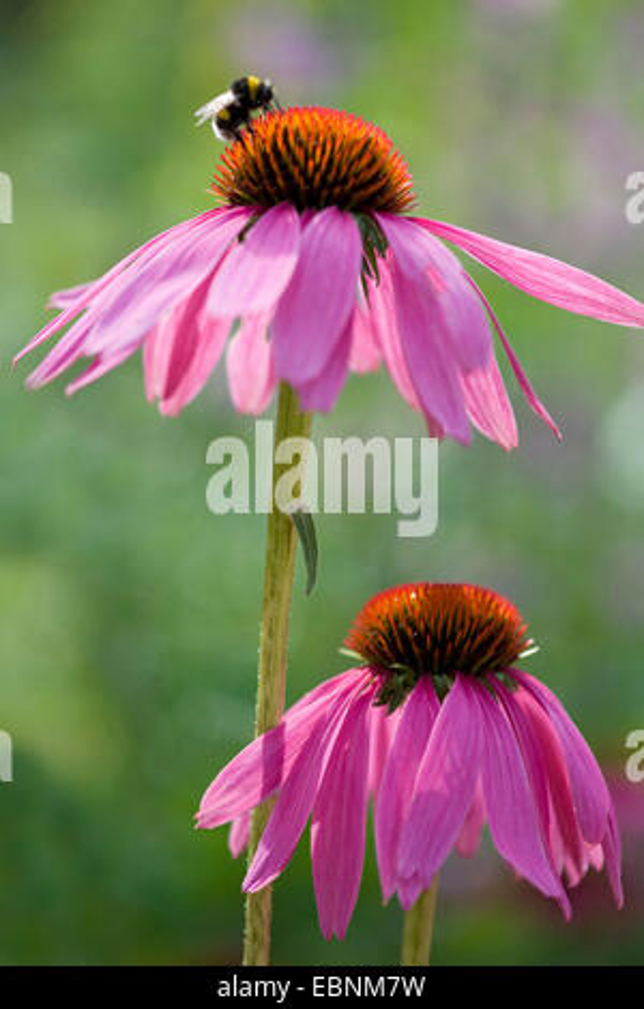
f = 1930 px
Prompt: Need the pollen disc florets located at (314, 164)'s length. Answer in mm. Leave out the unit.
Response: 32

Prompt: Need the bumblebee located at (237, 108)'s length. Answer in mm. Leave out the unit.
Response: 16

Prompt: Need the pink drooping petal located at (342, 821)'s length. Answer in mm. Leave out the unit.
Response: 40

